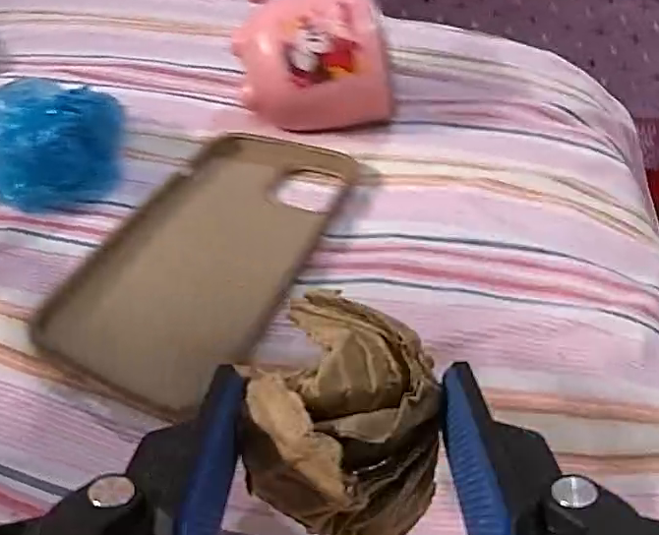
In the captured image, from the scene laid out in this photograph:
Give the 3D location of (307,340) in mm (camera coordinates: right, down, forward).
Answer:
(-7, 25, 204)

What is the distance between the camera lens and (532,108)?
0.315 meters

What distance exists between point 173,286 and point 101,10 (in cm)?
28.9

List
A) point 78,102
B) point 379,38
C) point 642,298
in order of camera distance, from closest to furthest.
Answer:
1. point 642,298
2. point 78,102
3. point 379,38

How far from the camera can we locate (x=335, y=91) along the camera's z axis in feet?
0.909

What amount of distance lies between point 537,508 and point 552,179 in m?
0.227

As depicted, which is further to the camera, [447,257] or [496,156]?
[496,156]

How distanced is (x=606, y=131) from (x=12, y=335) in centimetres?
32.7

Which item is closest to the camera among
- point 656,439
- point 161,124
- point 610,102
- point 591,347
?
point 656,439

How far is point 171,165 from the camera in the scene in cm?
27.9

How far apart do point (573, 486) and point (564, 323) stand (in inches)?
5.48

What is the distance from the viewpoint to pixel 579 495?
0.073m

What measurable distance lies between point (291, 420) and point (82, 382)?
114mm

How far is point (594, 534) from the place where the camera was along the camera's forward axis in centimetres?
6.6

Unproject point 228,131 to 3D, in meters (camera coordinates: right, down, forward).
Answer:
(-0.049, -0.066, 0.288)

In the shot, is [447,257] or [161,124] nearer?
[447,257]

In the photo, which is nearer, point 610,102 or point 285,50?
point 285,50

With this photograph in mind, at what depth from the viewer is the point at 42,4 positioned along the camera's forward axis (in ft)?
1.349

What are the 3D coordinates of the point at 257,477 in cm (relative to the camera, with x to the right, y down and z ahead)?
(-1.3, 3.9, 10.7)

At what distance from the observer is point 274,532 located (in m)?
0.151

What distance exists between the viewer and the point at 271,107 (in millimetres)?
287

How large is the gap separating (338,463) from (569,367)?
122 millimetres

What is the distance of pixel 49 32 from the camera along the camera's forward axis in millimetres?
380
